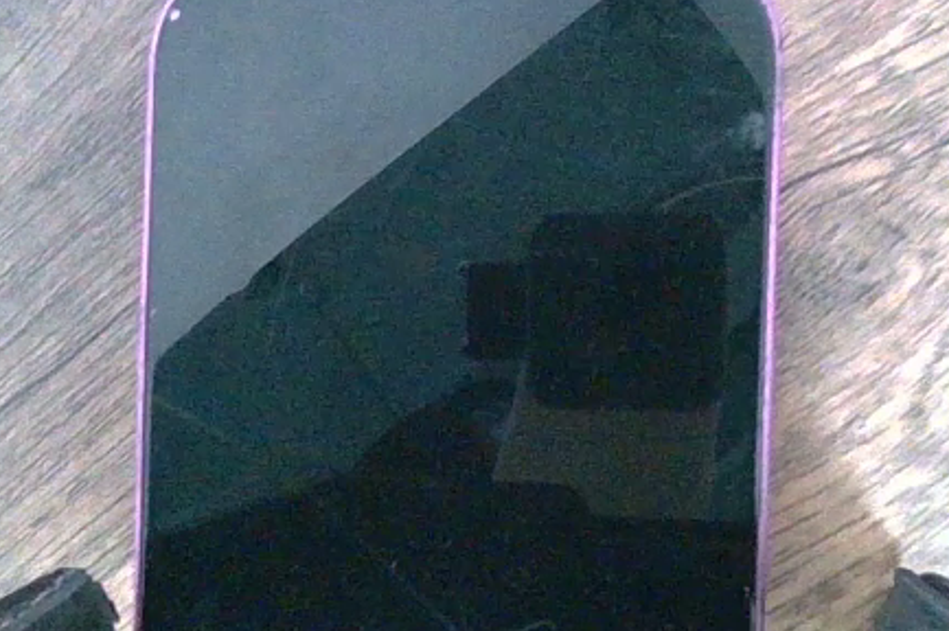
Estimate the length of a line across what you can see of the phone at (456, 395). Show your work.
Real size ≈ 7.0 cm
Edge pixels: (146, 390), (770, 402)
Size in pixels = √((770 - 146)² + (402 - 390)²) = 624 px
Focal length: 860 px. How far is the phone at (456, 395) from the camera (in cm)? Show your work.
Depth = focal length × real size / size in pixels = 860 × 7.0 / 624 = 9.6 cm
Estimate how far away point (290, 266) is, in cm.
9.7
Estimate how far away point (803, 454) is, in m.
0.098
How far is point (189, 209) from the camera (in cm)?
9.8
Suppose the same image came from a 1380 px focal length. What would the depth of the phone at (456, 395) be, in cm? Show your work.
Depth = focal length × real size / size in pixels = 1380 × 7.0 / 624 = 15.5 cm
